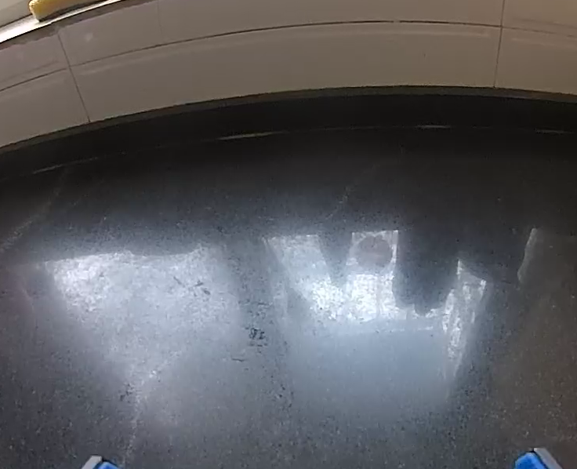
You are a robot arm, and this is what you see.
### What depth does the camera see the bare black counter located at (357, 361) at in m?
0.30

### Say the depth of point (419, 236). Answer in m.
0.37

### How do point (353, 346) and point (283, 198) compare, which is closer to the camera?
point (353, 346)

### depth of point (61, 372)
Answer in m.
0.32

